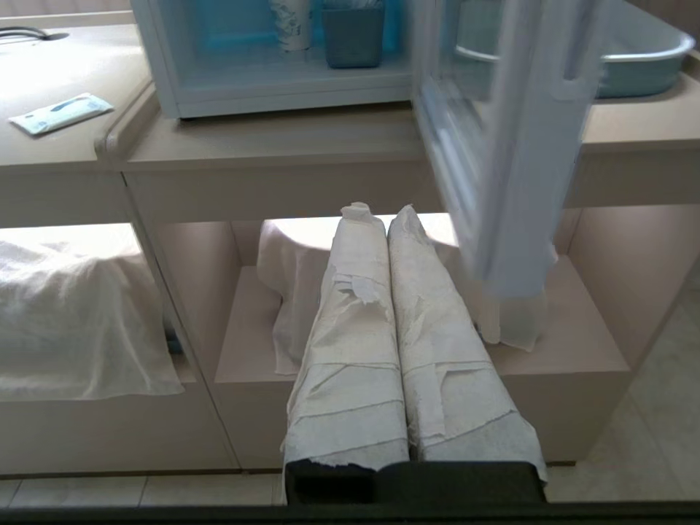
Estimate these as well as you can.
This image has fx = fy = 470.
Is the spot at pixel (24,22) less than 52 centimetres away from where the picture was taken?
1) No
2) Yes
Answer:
1
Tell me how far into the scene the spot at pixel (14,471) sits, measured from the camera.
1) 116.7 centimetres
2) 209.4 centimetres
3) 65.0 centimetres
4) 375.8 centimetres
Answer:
1
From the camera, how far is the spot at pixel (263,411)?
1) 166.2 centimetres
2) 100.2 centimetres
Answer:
2
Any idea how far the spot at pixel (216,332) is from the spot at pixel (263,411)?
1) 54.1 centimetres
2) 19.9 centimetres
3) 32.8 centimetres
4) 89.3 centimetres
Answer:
2
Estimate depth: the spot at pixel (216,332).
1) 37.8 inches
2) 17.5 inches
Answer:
1
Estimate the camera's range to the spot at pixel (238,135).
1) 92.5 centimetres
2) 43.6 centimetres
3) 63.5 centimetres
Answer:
3
